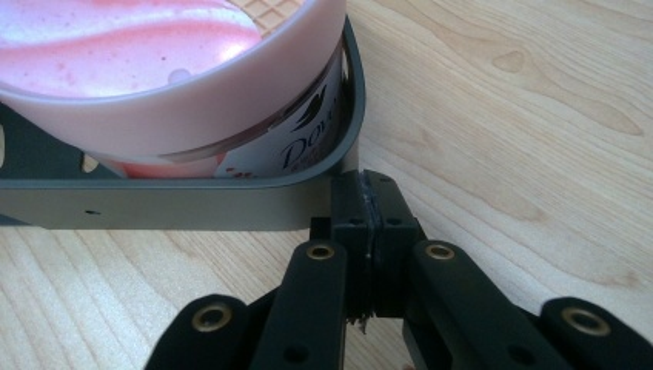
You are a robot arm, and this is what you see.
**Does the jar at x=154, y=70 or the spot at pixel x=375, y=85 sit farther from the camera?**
The spot at pixel x=375, y=85

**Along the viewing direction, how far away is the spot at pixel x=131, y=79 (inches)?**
2.5 inches

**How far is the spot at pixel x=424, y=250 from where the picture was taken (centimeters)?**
7.2 centimeters

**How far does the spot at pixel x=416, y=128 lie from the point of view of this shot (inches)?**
5.5 inches

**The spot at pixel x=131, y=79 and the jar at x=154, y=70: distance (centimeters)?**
0.5 centimeters

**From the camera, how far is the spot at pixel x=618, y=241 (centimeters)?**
11.8 centimeters

